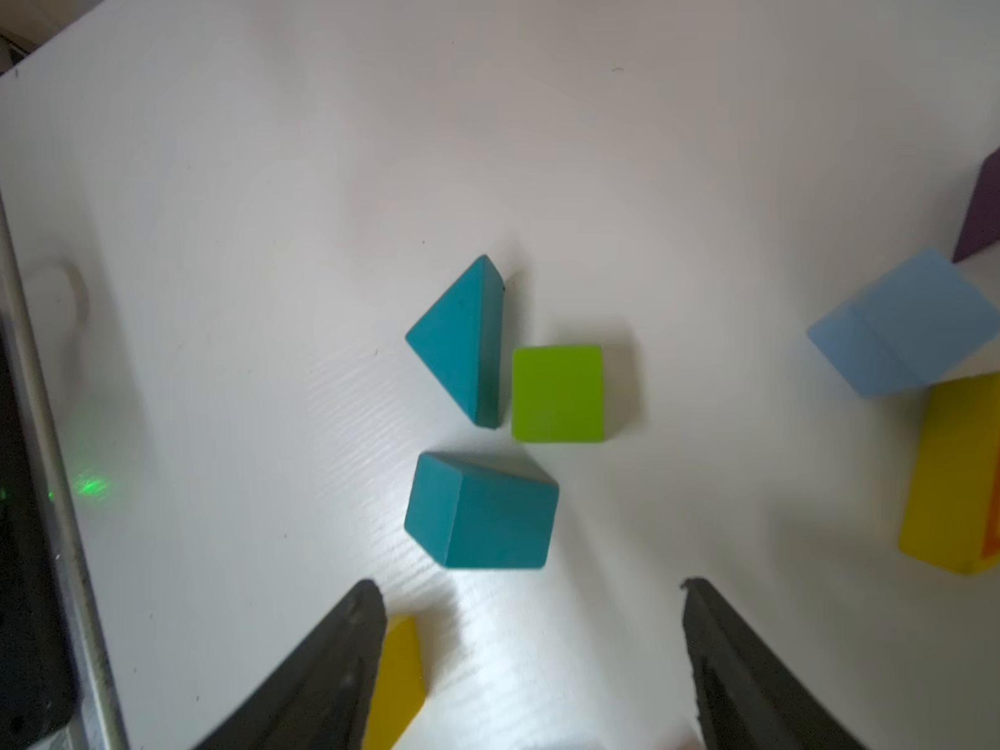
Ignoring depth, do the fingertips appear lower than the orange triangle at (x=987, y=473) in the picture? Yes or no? Yes.
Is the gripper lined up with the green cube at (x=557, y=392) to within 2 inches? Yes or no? Yes.
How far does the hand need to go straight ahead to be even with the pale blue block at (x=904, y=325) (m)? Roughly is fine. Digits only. 0.06
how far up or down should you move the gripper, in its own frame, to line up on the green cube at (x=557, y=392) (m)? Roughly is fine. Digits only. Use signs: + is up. +0.02
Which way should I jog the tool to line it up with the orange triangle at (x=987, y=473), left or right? right
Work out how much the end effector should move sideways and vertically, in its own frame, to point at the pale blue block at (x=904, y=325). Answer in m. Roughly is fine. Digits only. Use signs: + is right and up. +0.11, +0.04
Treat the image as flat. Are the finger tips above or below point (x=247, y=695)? Above.
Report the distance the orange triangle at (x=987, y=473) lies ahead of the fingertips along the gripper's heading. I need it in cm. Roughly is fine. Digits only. 3
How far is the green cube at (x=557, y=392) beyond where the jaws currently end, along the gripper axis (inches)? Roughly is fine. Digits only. 2
